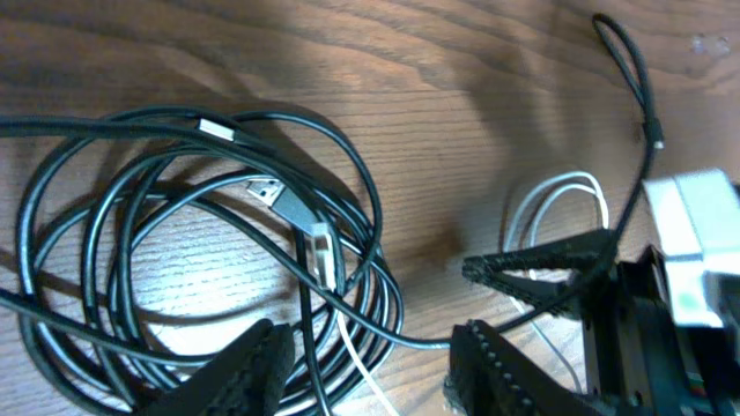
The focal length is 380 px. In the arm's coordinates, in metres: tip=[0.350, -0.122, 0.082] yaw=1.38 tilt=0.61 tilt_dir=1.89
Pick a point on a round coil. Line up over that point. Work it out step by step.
Round coil: at (69, 231)
Going straight down, the gripper lands at: (272, 258)
Error right in the image ≈ -0.070 m
Error up in the image ≈ 0.017 m
Image right, in the arm's axes = (cos(yaw), sin(yaw)) = (cos(1.38), sin(1.38)) = (0.190, 0.982)
Image up, in the arm's axes = (-sin(yaw), cos(yaw)) = (-0.982, 0.190)
Move = error right × image right + error up × image up = -0.070 × (0.190, 0.982) + 0.017 × (-0.982, 0.190) = (-0.030, -0.066) m
New position = tip + move = (0.350, -0.122) + (-0.030, -0.066) = (0.320, -0.188) m
Length of the move = √((-0.030)² + (-0.066)²) = 0.072 m
Lined up before moving (within 0.02 m)? 0.072 ≥ 0.02, so no
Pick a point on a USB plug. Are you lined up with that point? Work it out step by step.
USB plug: at (265, 188)
Going straight down, the gripper lands at: (272, 258)
Error right in the image ≈ -0.001 m
Error up in the image ≈ 0.029 m
Image right, in the arm's axes = (cos(yaw), sin(yaw)) = (cos(1.38), sin(1.38)) = (0.190, 0.982)
Image up, in the arm's axes = (-sin(yaw), cos(yaw)) = (-0.982, 0.190)
Move = error right × image right + error up × image up = -0.001 × (0.190, 0.982) + 0.029 × (-0.982, 0.190) = (-0.029, 0.005) m
New position = tip + move = (0.350, -0.122) + (-0.029, 0.005) = (0.321, -0.117) m
Length of the move = √((-0.029)² + 0.005²) = 0.029 m
Lined up (within 0.02 m)? 0.029 ≥ 0.02, so no
